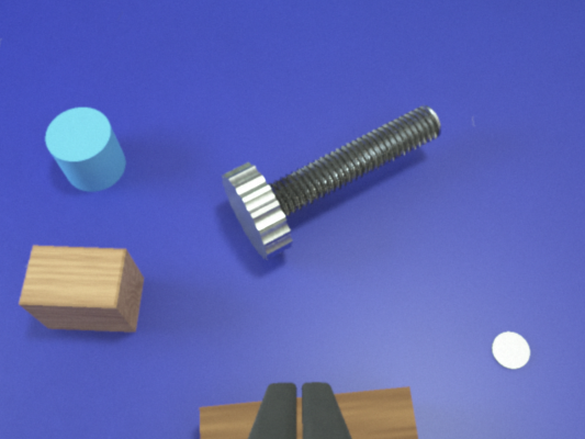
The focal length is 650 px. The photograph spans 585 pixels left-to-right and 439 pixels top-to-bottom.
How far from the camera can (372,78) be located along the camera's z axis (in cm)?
39.1

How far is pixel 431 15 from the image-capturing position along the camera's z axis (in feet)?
1.352

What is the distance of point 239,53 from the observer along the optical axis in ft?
1.314

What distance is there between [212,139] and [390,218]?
0.363 feet

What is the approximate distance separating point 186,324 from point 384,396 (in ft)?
0.351

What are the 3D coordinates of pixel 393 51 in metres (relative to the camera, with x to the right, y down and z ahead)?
(0.062, -0.104, 0.400)

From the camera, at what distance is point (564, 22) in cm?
40.9

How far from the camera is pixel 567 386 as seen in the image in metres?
0.311

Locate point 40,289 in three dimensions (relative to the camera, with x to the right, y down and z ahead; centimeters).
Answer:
(-11.2, 3.1, 29.3)

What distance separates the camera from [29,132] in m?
0.377

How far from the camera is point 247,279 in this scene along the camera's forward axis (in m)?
0.337

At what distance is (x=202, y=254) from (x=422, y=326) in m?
0.118

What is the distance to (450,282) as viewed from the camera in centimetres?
33.5

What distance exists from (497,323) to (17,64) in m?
0.316
